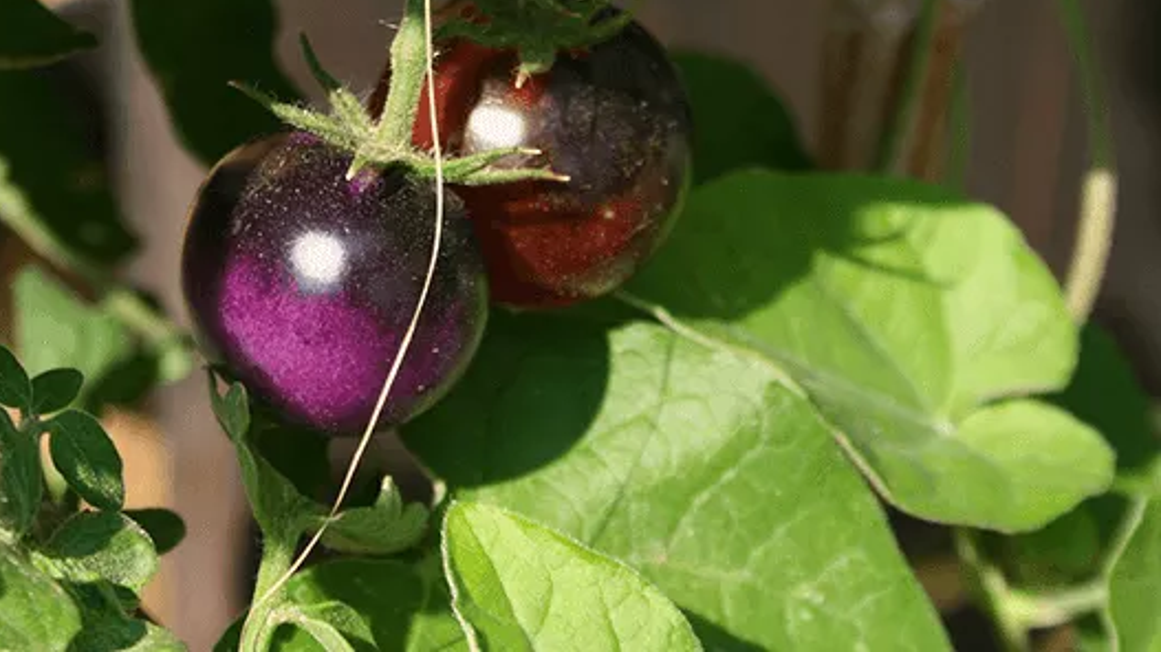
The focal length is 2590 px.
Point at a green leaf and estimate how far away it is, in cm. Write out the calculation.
Location: (893, 335)
Edge pixels: (695, 194), (1109, 481)
Apparent size = sqrt((1109 - 695)^2 + (481 - 194)^2) = 504 px
Actual size: about 6.9 cm
Distance = focal length * actual size / apparent size = 2590 * 6.9 / 504 = 35.5 cm
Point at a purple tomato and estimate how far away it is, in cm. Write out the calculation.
Location: (329, 283)
Edge pixels: (199, 190), (459, 373)
Apparent size = sqrt((459 - 199)^2 + (373 - 190)^2) = 318 px
Actual size: about 3.4 cm
Distance = focal length * actual size / apparent size = 2590 * 3.4 / 318 = 27.7 cm
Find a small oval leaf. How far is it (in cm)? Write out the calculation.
Location: (87, 459)
Edge pixels: (60, 415), (117, 509)
Apparent size = sqrt((117 - 60)^2 + (509 - 415)^2) = 110 px
Actual size: about 1.1 cm
Distance = focal length * actual size / apparent size = 2590 * 1.1 / 110 = 25.9 cm
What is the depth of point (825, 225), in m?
0.36
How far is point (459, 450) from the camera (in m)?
0.31
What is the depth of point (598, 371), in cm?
31.8
